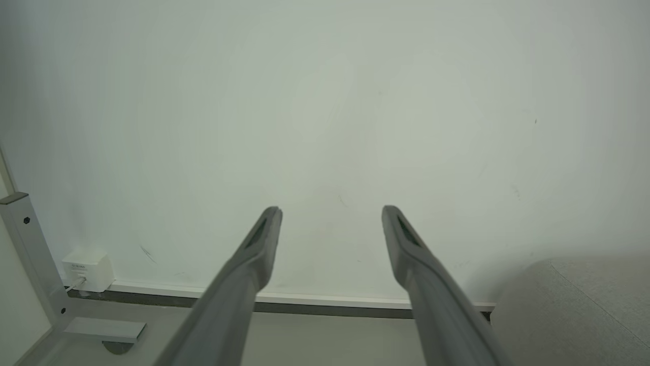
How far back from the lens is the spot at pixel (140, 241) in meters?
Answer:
approximately 0.607 m
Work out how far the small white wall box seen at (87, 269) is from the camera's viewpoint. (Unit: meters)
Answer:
approximately 0.581 m
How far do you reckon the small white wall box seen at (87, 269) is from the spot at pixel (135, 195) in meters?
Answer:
approximately 0.233 m
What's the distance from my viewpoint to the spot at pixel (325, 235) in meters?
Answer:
approximately 0.622 m
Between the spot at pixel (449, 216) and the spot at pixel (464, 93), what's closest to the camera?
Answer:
the spot at pixel (464, 93)
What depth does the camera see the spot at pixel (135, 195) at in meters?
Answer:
approximately 0.561 m
